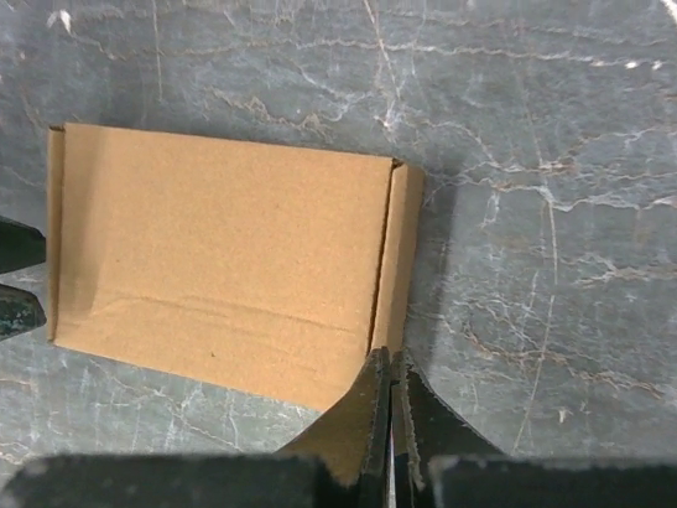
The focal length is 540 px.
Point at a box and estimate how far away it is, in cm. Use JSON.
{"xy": [230, 247], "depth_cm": 17.4}
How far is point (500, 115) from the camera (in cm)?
17.2
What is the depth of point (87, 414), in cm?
23.5
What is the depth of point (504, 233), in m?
0.176
